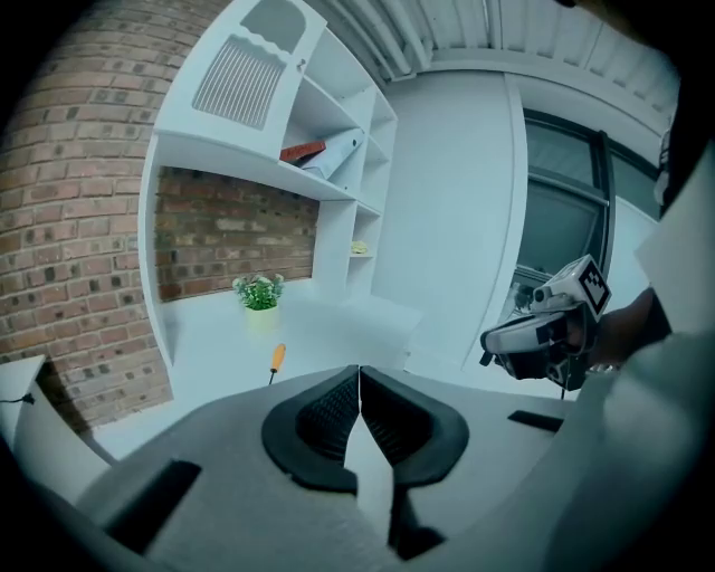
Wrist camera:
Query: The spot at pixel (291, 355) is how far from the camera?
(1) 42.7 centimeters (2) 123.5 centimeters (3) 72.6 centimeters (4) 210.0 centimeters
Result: 1
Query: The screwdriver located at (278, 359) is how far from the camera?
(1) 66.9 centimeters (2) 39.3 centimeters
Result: 2
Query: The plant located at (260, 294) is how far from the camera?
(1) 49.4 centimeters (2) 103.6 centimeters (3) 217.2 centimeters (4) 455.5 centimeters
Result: 1
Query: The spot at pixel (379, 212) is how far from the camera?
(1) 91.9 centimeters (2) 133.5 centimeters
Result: 1
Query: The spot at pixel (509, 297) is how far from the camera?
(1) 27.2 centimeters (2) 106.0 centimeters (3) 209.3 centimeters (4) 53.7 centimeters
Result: 2
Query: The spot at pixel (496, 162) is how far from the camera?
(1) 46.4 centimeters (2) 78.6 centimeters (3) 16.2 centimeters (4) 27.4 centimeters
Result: 2
